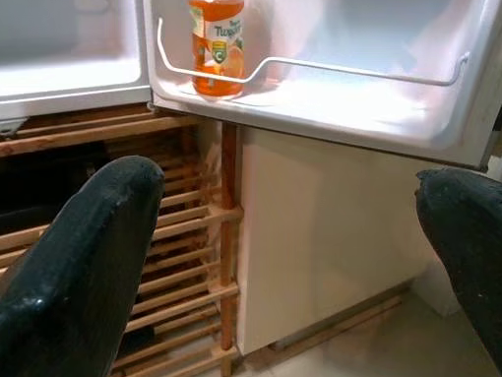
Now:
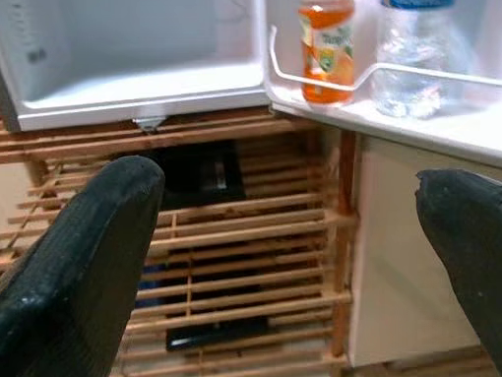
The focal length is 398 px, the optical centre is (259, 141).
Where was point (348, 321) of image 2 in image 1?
[236, 312]
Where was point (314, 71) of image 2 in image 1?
[207, 64]
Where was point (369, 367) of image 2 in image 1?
[257, 352]
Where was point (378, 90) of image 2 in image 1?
[269, 81]
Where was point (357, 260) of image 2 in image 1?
[243, 251]
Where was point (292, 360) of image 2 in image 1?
[181, 365]
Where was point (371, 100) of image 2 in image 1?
[262, 92]
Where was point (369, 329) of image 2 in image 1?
[256, 316]
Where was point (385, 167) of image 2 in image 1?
[266, 158]
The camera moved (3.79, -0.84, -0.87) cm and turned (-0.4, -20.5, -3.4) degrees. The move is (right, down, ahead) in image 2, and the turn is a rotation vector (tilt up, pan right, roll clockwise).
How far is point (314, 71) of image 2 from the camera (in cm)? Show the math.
In image 1: (207, 64)
Lens distortion: small
Corrected for the turn = (207, 64) rotated by (0.4, 20.5, 3.4) degrees = (356, 61)
Parallax in x = 356 - 314 = 42 px
Pixels from centre = 356 - 259 = 97 px
Depth = (focal length × move right - pixels from centre × move ahead) / parallax = (398 × 3.79 - 97 × (-0.87)) / 42 = (1508.42 - (-84.39)) / 42 = 1592.81 / 42 = 37.9 cm
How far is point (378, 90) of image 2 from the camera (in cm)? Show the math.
In image 1: (269, 81)
Lens distortion: small
Corrected for the turn = (269, 81) rotated by (0.4, 20.5, 3.4) degrees = (423, 78)
Parallax in x = 423 - 378 = 45 px
Pixels from centre = 423 - 259 = 164 px
Depth = (focal length × move right - pixels from centre × move ahead) / parallax = (398 × 3.79 - 164 × (-0.87)) / 45 = (1508.42 - (-142.68)) / 45 = 1651.1 / 45 = 36.7 cm
